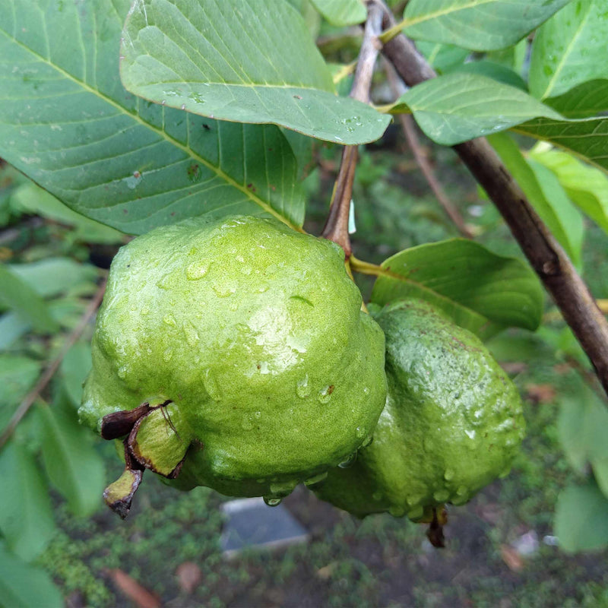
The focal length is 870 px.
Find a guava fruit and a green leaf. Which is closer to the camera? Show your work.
Guava fruit: pixel (232, 359), depth ≈ 21.6 cm
Green leaf: pixel (464, 284), depth ≈ 31.0 cm
Compare the depths: 21.6 < 31.0
Answer: guava fruit
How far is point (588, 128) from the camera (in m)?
0.255
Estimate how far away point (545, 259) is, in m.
0.290
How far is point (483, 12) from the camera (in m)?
0.288
